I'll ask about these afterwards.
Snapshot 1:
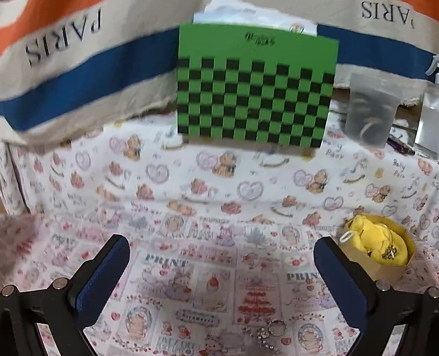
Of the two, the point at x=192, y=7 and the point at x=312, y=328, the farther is the point at x=192, y=7.
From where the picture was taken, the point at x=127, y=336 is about 0.158 m away.
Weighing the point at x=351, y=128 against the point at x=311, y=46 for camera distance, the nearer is the point at x=311, y=46.
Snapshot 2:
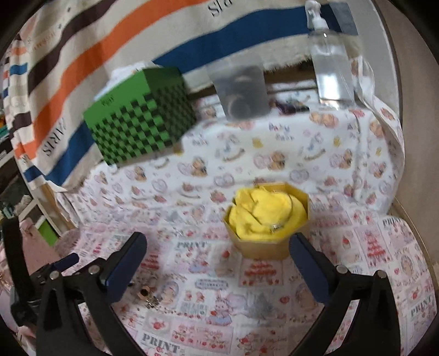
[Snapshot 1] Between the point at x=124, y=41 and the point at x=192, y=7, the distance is 0.111 m.
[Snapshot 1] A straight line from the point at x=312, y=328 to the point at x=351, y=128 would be 0.285 m long.
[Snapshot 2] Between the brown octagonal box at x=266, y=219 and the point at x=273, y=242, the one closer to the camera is the point at x=273, y=242.
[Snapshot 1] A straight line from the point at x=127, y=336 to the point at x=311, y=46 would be 0.349 m long.
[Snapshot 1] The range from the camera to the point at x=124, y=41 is 0.218 m.
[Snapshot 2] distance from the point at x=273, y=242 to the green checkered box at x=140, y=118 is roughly 0.253 m
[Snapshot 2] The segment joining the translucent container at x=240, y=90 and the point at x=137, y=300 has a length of 0.349 m.
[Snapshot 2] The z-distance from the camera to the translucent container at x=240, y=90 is 0.224 m.
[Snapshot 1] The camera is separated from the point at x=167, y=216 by 0.333 m.
